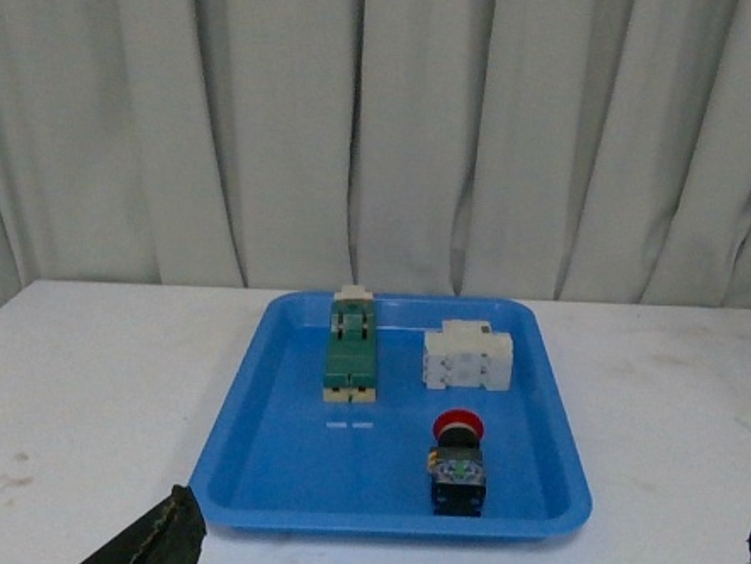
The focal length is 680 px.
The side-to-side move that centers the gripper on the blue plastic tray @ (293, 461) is 0.093 m left.
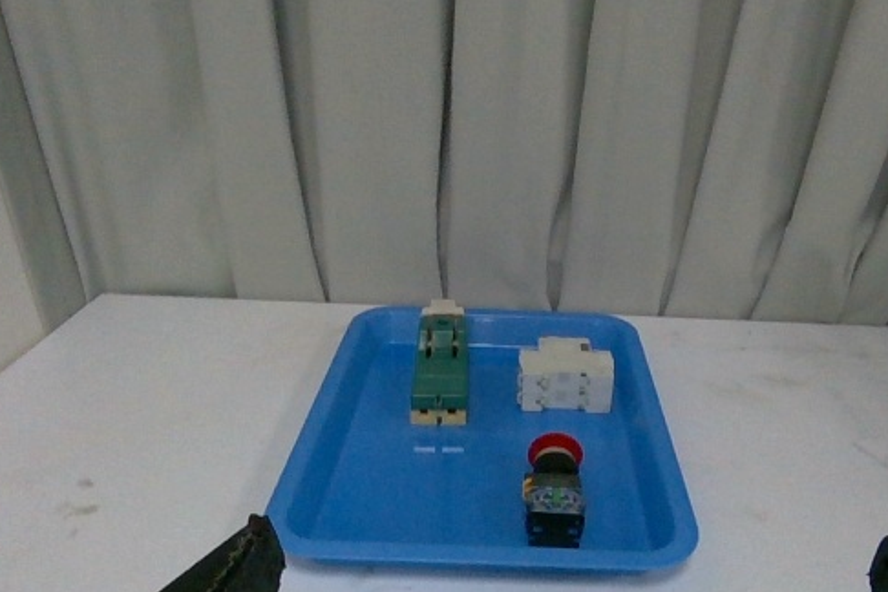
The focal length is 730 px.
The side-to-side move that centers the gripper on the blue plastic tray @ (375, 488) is 0.095 m left.
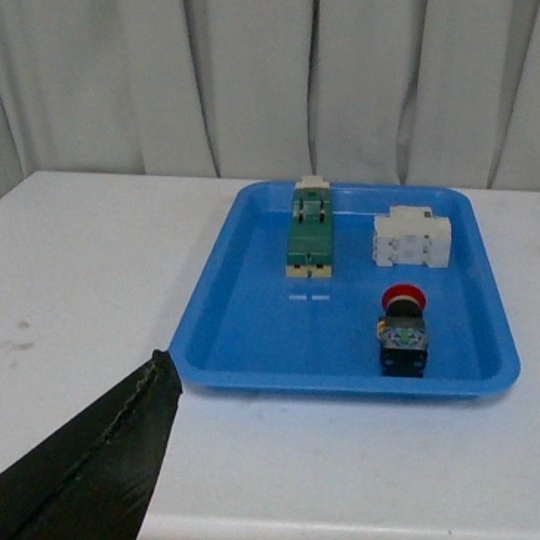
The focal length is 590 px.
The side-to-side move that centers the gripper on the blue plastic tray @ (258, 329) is 0.092 m left.
